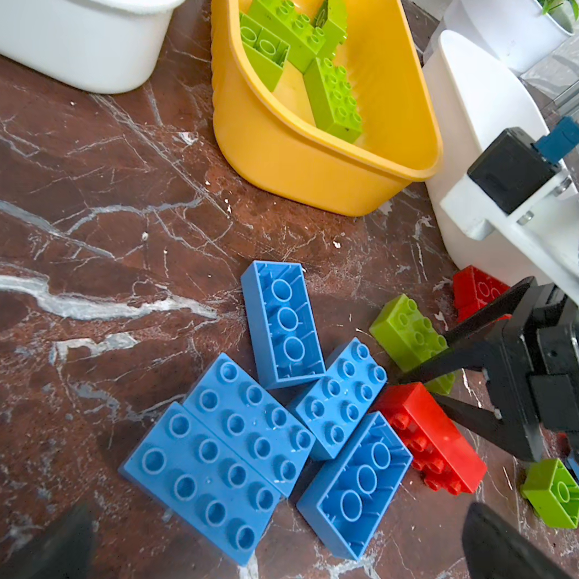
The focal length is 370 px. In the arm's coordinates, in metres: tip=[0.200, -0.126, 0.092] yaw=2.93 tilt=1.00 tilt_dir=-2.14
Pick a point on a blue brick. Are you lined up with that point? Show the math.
Blue brick: at (346, 499)
Where the gripper would land if it went straight down: (191, 520)
Gap right in the image ≈ 0.080 m
Gap up in the image ≈ 0.007 m
Image right, in the arm's axes = (cos(yaw), sin(yaw)) = (cos(2.93), sin(2.93)) = (-0.978, 0.210)
Image up, in the arm's axes = (-sin(yaw), cos(yaw)) = (-0.210, -0.978)
Move = gap right × image right + gap up × image up = 0.080 × (-0.978, 0.210) + 0.007 × (-0.210, -0.978) = (-0.080, 0.010) m
New position = tip + move = (0.200, -0.126) + (-0.080, 0.010) = (0.120, -0.116) m
Distance to move = √((-0.080)² + 0.010²) = 0.081 m
Lined up (within 0.02 m)? 0.081 ≥ 0.02, so no
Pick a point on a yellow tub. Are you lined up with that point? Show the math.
Yellow tub: at (291, 159)
Where the gripper would land if it went straight down: (191, 520)
Gap right in the image ≈ 0.036 m
Gap up in the image ≈ 0.179 m
Image right, in the arm's axes = (cos(yaw), sin(yaw)) = (cos(2.93), sin(2.93)) = (-0.978, 0.210)
Image up, in the arm's axes = (-sin(yaw), cos(yaw)) = (-0.210, -0.978)
Move = gap right × image right + gap up × image up = 0.036 × (-0.978, 0.210) + 0.179 × (-0.210, -0.978) = (-0.073, -0.168) m
New position = tip + move = (0.200, -0.126) + (-0.073, -0.168) = (0.127, -0.294) m
Distance to move = √((-0.073)² + (-0.168)²) = 0.183 m
Lined up (within 0.02 m)? 0.183 ≥ 0.02, so no
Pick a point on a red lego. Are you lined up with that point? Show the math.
Red lego: at (453, 469)
Where the gripper would land if it went straight down: (191, 520)
Gap right in the image ≈ 0.149 m
Gap up in the image ≈ 0.021 m
Image right, in the arm's axes = (cos(yaw), sin(yaw)) = (cos(2.93), sin(2.93)) = (-0.978, 0.210)
Image up, in the arm's axes = (-sin(yaw), cos(yaw)) = (-0.210, -0.978)
Move = gap right × image right + gap up × image up = 0.149 × (-0.978, 0.210) + 0.021 × (-0.210, -0.978) = (-0.150, 0.011) m
New position = tip + move = (0.200, -0.126) + (-0.150, 0.011) = (0.050, -0.115) m
Distance to move = √((-0.150)² + 0.011²) = 0.150 m
Lined up (within 0.02 m)? 0.150 ≥ 0.02, so no
